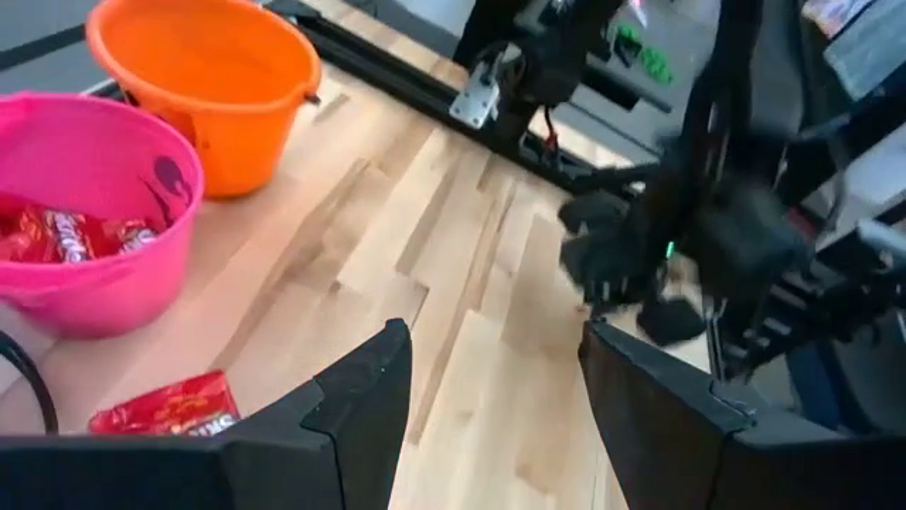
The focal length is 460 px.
**Measured horizontally, which side edge of the photo is a longer distance from the red squarish candy packet seen at (190, 408): right or left?
(A) left (B) right**
(B) right

**Sharing only one half of the picture, right or left, which half would mostly leave out the red squarish candy packet seen at (190, 408)?
(A) right (B) left**
(A) right

